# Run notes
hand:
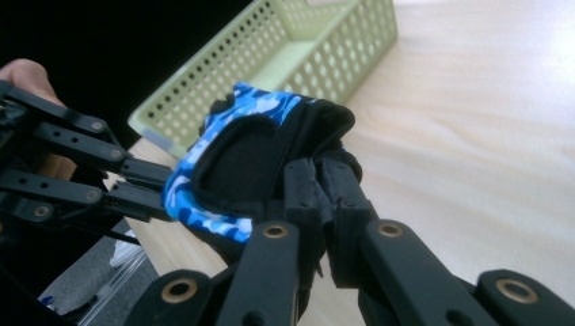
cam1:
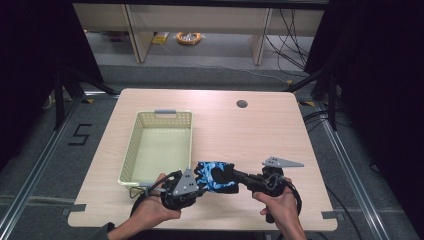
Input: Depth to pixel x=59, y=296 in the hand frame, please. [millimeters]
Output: 1506 mm
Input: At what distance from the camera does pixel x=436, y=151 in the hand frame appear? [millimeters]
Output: 235 mm
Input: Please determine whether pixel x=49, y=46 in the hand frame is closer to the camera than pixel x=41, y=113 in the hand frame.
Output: No
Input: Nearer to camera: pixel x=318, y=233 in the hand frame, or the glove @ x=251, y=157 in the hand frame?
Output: Pixel x=318, y=233 in the hand frame
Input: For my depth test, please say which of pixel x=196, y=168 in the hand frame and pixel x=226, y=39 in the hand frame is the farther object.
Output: Pixel x=226, y=39 in the hand frame
